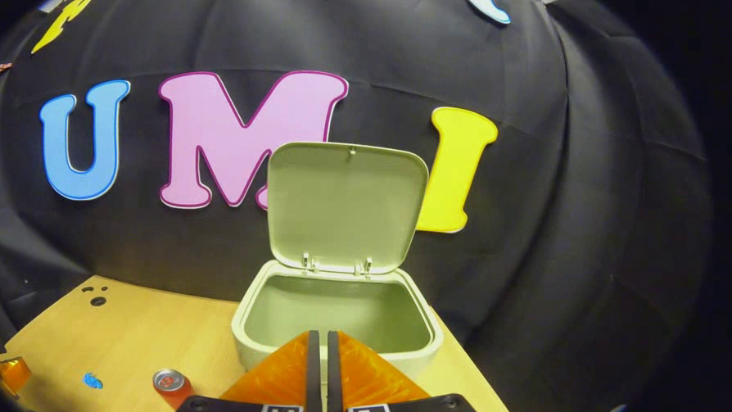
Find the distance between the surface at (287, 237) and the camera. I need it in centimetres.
approx. 32.7 centimetres
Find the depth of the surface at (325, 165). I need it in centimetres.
approx. 31.4 centimetres
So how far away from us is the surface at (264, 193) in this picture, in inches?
approx. 18.0 inches
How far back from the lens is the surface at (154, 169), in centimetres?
approx. 38.8 centimetres
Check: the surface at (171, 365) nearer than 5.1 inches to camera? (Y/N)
N
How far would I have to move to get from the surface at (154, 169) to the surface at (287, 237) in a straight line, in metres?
approx. 0.337 metres
